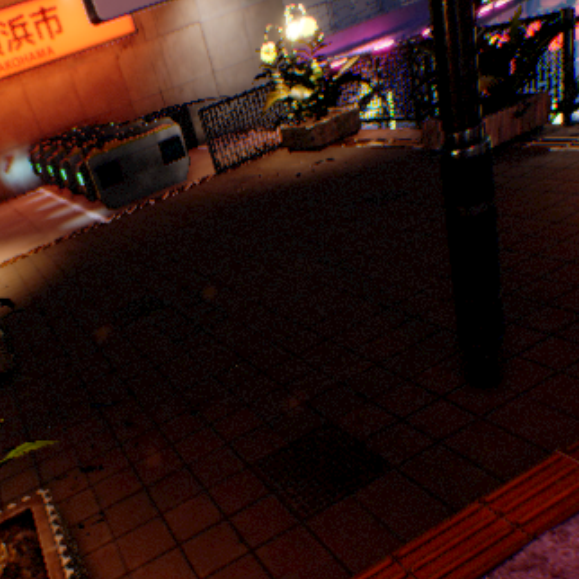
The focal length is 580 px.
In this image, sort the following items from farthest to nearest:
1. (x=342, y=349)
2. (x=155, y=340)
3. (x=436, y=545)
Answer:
(x=155, y=340), (x=342, y=349), (x=436, y=545)

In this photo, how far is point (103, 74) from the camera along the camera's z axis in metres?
17.8

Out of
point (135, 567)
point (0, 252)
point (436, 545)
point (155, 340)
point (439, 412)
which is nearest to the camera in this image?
point (436, 545)

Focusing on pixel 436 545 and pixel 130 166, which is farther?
pixel 130 166

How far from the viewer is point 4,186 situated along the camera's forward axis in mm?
16858

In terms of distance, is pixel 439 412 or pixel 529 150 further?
pixel 529 150

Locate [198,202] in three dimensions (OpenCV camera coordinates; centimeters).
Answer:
(-159, -143, 982)

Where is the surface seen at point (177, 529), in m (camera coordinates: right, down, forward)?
(-0.61, 1.31, 2.94)

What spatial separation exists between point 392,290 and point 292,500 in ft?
8.04

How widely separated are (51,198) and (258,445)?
529 inches

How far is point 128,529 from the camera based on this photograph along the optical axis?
3002mm

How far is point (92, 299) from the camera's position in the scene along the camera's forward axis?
673 cm

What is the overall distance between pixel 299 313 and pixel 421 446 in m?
2.05

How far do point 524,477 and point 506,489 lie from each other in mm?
114

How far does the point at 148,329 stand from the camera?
549 centimetres

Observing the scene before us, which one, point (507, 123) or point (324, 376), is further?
point (507, 123)

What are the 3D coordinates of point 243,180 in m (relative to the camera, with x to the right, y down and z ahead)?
(-0.88, -1.84, 10.37)

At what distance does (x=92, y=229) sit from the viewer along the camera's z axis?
1018cm

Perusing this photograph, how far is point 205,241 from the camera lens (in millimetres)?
7661

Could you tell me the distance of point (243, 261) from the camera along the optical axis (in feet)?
21.6

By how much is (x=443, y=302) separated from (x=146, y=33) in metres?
16.8

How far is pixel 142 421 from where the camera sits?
157 inches

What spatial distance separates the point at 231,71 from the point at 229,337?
666 inches
